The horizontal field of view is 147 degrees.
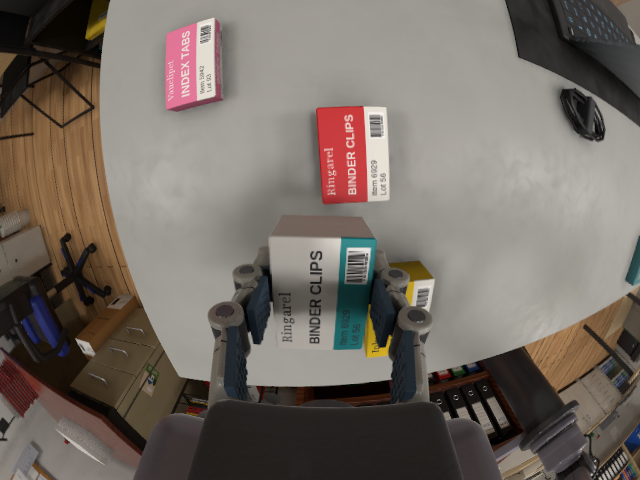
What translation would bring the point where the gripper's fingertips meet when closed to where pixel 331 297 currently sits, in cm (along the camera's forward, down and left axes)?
(-1.6, 0.8, -0.5)

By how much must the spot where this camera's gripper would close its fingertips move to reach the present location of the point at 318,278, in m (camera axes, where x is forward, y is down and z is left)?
(-0.020, -0.003, 0.001)

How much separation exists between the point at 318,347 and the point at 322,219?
0.241 ft

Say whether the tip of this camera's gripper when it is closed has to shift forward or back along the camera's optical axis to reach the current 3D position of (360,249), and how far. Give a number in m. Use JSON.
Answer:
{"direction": "back", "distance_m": 0.025}

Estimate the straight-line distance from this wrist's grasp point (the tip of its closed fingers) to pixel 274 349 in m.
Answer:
0.19

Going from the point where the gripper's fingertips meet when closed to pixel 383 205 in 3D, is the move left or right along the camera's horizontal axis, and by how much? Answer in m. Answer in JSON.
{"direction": "right", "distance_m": 0.057}

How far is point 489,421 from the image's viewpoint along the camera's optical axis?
0.63 m

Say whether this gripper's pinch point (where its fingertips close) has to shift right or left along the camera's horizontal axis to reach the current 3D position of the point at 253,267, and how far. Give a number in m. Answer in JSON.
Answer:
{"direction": "left", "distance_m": 0.034}

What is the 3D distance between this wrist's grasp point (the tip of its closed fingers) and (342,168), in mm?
80

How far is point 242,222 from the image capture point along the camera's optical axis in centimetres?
22.5

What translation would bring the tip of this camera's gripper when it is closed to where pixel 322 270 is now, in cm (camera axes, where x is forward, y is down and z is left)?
(-2.1, -0.7, -0.1)

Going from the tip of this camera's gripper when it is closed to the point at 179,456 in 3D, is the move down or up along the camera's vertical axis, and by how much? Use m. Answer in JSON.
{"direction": "down", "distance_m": 0.020}

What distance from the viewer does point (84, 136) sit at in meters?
0.85

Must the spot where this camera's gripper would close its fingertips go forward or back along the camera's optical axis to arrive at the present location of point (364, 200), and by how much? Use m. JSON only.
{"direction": "forward", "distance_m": 0.040}

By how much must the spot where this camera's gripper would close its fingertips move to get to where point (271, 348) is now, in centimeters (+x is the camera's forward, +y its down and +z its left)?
(14.2, 11.1, 5.9)

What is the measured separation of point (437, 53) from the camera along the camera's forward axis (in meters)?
0.17

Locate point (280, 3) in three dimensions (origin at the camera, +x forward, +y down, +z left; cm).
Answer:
(15.2, -21.4, 3.6)

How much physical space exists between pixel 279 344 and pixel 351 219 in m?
0.08

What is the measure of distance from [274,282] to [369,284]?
47mm

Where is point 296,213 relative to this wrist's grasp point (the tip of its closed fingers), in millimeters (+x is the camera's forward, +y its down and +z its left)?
(84, -45, 22)
